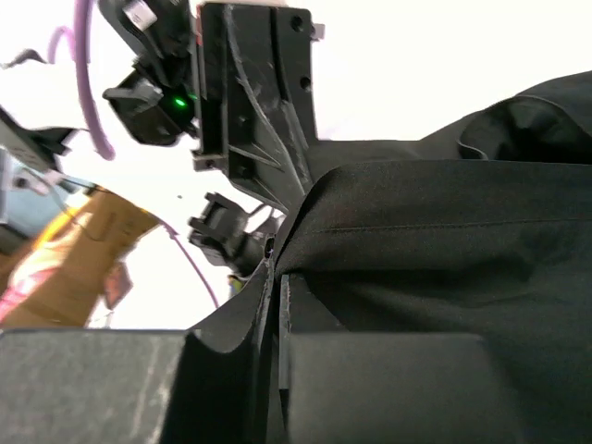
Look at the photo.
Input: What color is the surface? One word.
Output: White
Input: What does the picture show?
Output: A close-up of a gripper at a piece of black fabric, with black robotic equipment nearby over a white surface.
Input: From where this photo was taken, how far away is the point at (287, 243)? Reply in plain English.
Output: From where the picture was taken, the point at (287, 243) is about 131 mm away.
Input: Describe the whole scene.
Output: Dark gripper fingers at the bottom meet folded black fabric that fills much of the right side. Another black mechanical device with a small green light and a purple cable is near the top, against a bright white surface. A blurry brown box-like object with some pink and yellow is in the background on the left.
